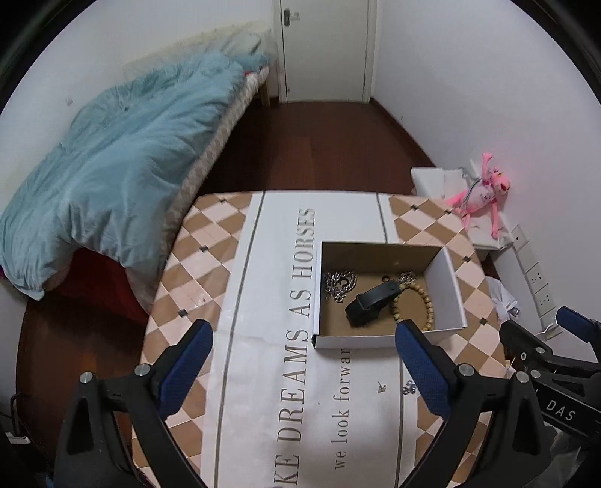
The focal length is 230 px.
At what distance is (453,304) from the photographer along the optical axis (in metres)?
0.240

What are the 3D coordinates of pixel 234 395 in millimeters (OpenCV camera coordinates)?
(-84, 176, 243)

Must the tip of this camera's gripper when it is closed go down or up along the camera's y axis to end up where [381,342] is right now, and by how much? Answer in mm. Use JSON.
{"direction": "down", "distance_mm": 65}

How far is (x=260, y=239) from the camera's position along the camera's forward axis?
0.384 meters

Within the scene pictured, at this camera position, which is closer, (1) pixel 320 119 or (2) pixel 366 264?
(2) pixel 366 264

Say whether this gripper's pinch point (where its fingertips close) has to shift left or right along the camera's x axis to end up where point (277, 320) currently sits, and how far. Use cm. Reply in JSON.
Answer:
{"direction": "left", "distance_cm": 3.4}

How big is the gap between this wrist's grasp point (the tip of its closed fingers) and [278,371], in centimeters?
17.5

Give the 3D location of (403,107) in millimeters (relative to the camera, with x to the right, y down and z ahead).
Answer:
(778, -1127, 1377)

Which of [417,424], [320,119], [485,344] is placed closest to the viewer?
[417,424]

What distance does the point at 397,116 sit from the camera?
59.32 inches

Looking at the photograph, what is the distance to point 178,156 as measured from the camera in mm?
441

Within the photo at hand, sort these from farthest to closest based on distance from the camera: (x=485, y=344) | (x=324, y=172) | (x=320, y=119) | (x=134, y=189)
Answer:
(x=320, y=119), (x=324, y=172), (x=134, y=189), (x=485, y=344)

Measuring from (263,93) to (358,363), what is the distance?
231.7 centimetres

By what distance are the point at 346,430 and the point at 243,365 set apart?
15.6 centimetres

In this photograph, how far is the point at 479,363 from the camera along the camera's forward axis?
0.241 m

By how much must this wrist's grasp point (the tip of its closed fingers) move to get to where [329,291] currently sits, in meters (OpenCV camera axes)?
(0.039, 0.016, 0.190)

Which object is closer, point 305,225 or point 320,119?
point 305,225

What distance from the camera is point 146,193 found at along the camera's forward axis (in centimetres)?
34.2

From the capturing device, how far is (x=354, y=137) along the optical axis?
58.29 inches

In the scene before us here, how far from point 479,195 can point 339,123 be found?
51.47 inches

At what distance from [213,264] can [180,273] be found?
61 millimetres

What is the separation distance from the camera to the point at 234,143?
4.852 ft

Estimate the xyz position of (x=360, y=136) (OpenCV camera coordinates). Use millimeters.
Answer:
(427, -876, 1499)

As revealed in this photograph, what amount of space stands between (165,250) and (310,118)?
173.5cm

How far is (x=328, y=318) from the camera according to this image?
0.301 metres

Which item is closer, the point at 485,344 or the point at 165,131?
the point at 485,344

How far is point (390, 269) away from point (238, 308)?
0.229 meters
